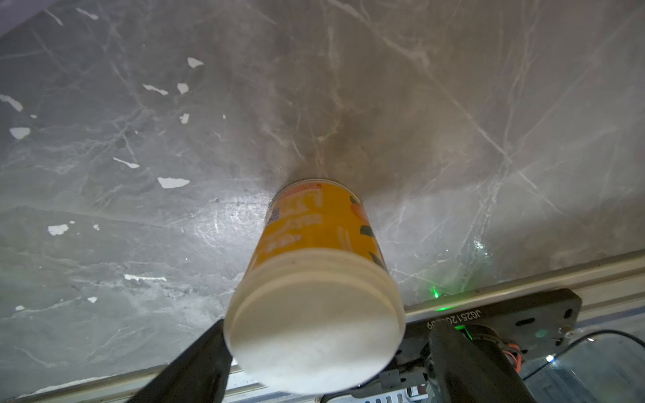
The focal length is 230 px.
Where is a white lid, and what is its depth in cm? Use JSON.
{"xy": [314, 325], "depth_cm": 7.7}
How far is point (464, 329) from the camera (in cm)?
18.4
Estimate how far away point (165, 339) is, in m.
0.185
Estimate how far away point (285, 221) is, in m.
0.100
